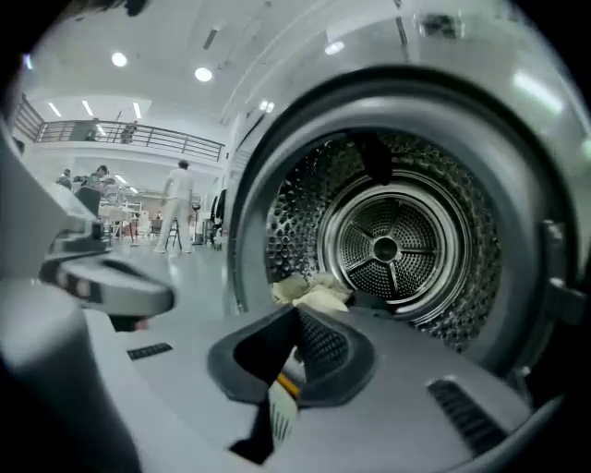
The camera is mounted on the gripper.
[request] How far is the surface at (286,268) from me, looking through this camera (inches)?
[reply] I'd estimate 19.9in.
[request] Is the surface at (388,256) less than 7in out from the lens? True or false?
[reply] False
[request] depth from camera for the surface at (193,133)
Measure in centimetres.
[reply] The camera is 355.7cm from the surface at (193,133).
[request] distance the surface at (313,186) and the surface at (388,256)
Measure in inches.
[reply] It's about 15.4in.
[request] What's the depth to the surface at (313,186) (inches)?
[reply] Maybe 19.6in.
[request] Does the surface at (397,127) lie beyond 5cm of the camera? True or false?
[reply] True
